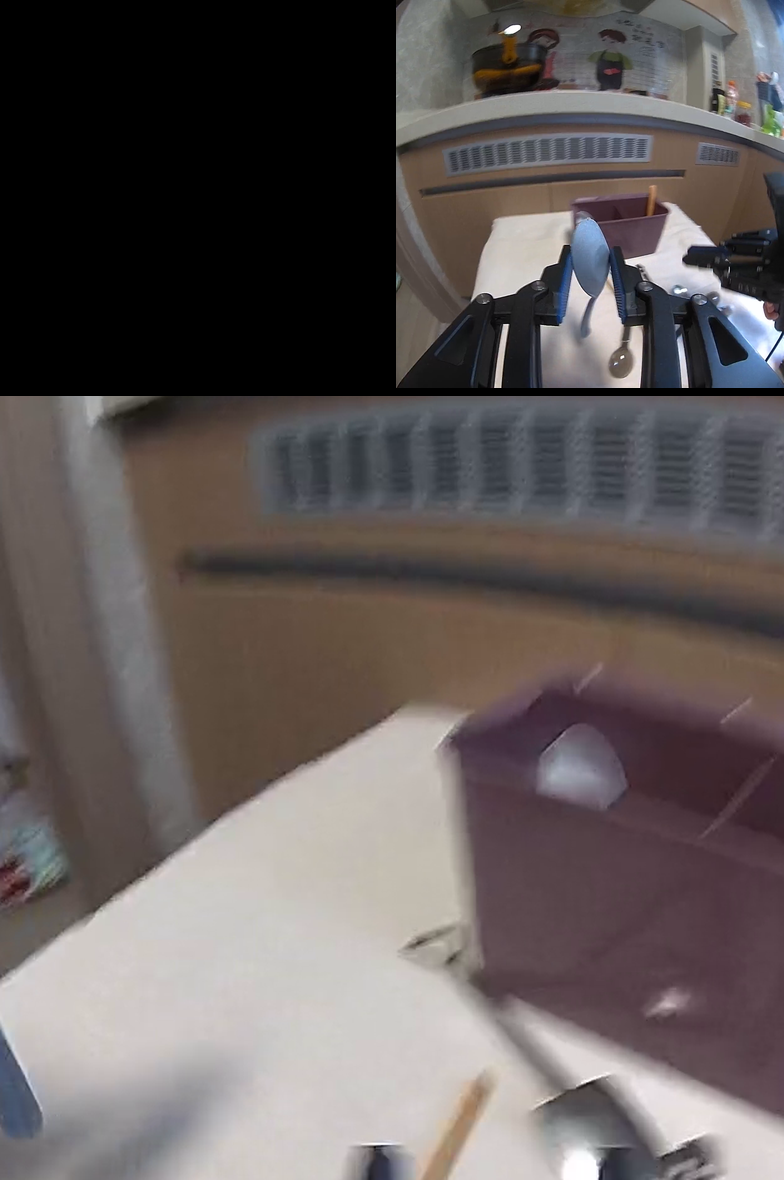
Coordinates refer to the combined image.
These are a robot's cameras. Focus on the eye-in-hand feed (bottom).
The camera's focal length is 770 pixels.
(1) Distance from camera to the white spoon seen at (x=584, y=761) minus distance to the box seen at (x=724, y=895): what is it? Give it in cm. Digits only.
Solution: 9.6
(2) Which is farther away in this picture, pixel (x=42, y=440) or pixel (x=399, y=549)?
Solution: pixel (x=42, y=440)
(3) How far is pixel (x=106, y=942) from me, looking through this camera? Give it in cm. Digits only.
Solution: 35.3
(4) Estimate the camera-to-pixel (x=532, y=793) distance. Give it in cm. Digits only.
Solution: 22.2
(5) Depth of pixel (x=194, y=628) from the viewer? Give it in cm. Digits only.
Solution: 69.3
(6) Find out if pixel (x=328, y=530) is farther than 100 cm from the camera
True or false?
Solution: false
